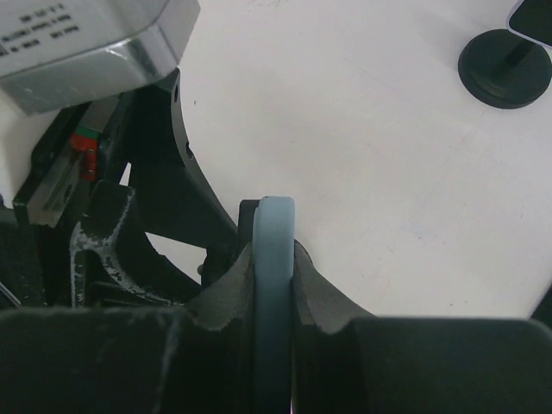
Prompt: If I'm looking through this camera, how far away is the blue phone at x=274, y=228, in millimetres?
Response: 110 mm

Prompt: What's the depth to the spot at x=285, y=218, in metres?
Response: 0.111 m

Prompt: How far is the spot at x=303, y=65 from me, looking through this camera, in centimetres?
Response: 44.2 cm

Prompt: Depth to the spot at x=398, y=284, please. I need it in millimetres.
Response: 366 mm

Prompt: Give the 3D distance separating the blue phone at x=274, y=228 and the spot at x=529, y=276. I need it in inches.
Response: 15.1 in

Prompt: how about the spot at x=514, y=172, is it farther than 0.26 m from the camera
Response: yes

